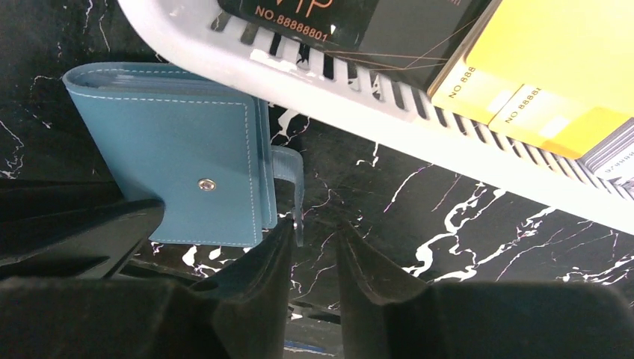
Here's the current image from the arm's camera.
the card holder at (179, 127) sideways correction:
Left by 0.06 m
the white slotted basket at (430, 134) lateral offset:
Right by 0.04 m
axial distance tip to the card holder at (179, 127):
0.02 m
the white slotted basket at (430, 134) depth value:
0.11 m
